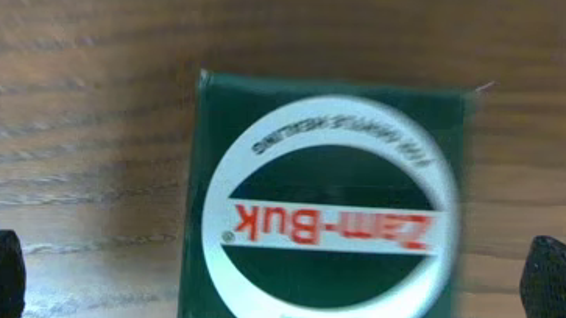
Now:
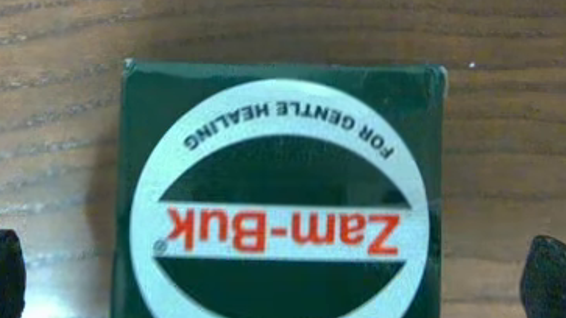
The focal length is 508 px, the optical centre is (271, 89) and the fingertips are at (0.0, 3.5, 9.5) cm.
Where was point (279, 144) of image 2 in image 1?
[333, 152]
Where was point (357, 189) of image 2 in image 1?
[397, 193]
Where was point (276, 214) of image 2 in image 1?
[328, 212]
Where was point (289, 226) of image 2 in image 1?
[338, 223]
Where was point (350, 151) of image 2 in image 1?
[392, 161]
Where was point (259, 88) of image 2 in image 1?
[318, 102]
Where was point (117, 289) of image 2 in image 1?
[186, 271]
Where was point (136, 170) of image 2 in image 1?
[209, 170]
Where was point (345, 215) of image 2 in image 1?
[386, 215]
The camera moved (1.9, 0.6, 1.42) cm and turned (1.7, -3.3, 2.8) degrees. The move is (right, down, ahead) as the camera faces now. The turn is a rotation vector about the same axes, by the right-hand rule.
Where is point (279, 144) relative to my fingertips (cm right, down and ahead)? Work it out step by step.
In image 1: (333, 152)
Lens distortion: small
With the camera's turn undone = (333, 152) rotated by (-1.7, 3.3, -2.8) degrees = (367, 164)
Disparity in x = 367 - 279 = 88 px
Pixels from centre = 367 - 271 = 96 px
Depth = (focal length × move right - pixels from centre × move ahead) / disparity = (508 × 1.9 - 96 × 1.42) / 88 = (965.2 - 136.32) / 88 = 828.88 / 88 = 9.4 cm
Right of the camera = (x - centre x) × depth / focal length = (279 - 271) × 9.4 / 508 = 0.1 cm
Down from the camera = (y - centre y) × depth / focal length = (144 - 89) × 9.4 / 508 = 1.0 cm
Offset = (right, down, depth) - fingertips = (0.1, 1.0, 9.4) - (0.0, 3.5, 9.5) = (0.1, -2.5, -0.1) cm
If I closed now, would that point be between the fingertips? no
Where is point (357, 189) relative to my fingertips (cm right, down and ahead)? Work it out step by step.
In image 1: (397, 193)
Lens distortion: small
With the camera's turn undone = (397, 193) rotated by (-1.7, 3.3, -2.8) degrees = (435, 203)
Disparity in x = 435 - 357 = 78 px
Pixels from centre = 435 - 271 = 164 px
Depth = (focal length × move right - pixels from centre × move ahead) / disparity = (508 × 1.9 - 164 × 1.42) / 78 = (965.2 - 232.88) / 78 = 732.32 / 78 = 9.4 cm
Right of the camera = (x - centre x) × depth / focal length = (357 - 271) × 9.4 / 508 = 1.6 cm
Down from the camera = (y - centre y) × depth / focal length = (189 - 89) × 9.4 / 508 = 1.9 cm
Offset = (right, down, depth) - fingertips = (1.6, 1.9, 9.4) - (0.0, 3.5, 9.5) = (1.6, -1.6, -0.1) cm
If I closed now, would that point be between the fingertips? maybe
